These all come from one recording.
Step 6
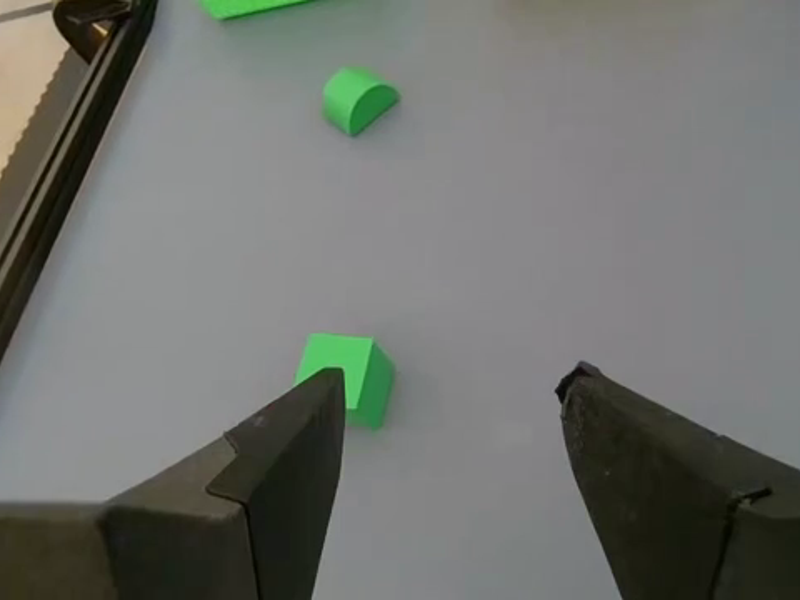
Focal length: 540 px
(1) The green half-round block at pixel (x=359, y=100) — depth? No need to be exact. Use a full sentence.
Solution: The z-distance from the camera to the green half-round block at pixel (x=359, y=100) is 12 inches.
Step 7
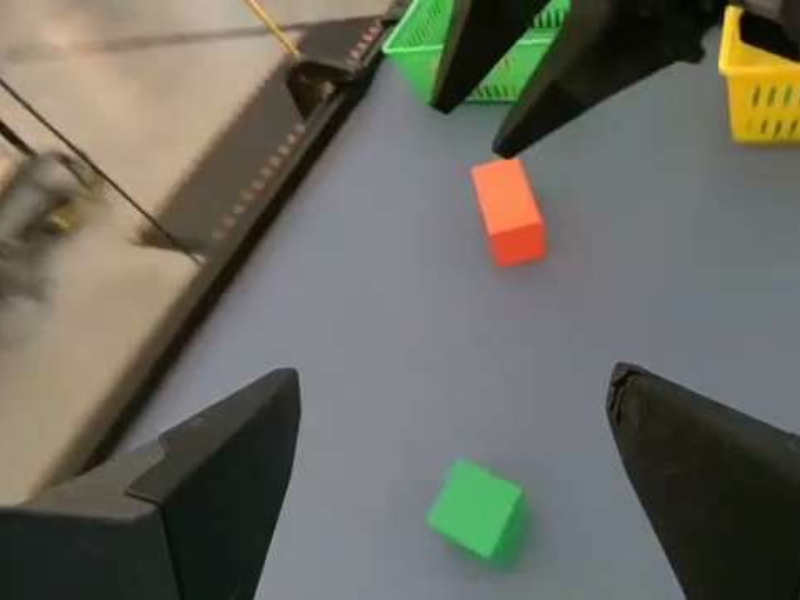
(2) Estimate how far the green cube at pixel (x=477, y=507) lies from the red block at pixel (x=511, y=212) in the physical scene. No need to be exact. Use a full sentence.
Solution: The estimated distance from the green cube at pixel (x=477, y=507) to the red block at pixel (x=511, y=212) is 7 inches.
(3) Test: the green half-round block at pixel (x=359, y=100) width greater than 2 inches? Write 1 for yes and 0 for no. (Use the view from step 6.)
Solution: 0
